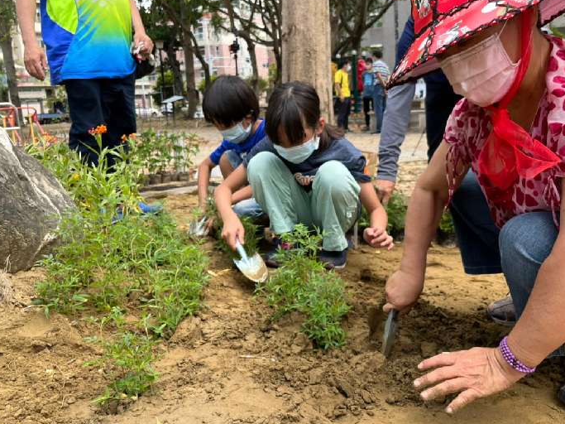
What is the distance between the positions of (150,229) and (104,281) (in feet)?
1.69

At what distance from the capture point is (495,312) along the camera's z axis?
2.12 m

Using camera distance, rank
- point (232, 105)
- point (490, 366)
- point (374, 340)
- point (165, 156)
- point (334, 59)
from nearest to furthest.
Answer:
point (490, 366)
point (374, 340)
point (232, 105)
point (165, 156)
point (334, 59)

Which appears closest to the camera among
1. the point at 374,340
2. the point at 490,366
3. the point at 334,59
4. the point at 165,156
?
the point at 490,366

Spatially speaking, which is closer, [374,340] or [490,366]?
[490,366]

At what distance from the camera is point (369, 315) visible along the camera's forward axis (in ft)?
7.12

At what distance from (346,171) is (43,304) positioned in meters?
1.42

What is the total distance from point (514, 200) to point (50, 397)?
1506 mm

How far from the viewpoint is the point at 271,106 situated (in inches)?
100

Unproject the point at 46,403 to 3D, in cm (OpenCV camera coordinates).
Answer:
(-70, 57, 168)

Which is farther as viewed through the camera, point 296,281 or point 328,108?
point 328,108

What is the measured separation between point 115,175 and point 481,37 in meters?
1.96

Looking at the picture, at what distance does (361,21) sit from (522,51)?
16836 mm

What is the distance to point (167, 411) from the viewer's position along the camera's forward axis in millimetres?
1619

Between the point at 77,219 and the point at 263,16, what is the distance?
625 inches

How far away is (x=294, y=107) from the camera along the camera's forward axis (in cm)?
246

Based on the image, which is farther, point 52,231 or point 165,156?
point 165,156

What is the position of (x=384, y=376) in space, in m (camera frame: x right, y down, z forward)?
(0.32, 0.52, 1.76)

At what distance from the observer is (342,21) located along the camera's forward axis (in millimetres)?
19033

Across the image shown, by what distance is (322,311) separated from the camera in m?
1.98

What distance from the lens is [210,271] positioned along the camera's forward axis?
269 cm

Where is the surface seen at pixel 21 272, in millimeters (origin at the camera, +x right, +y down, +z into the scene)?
(-1120, 257, 2415)

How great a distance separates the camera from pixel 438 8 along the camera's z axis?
1359 millimetres
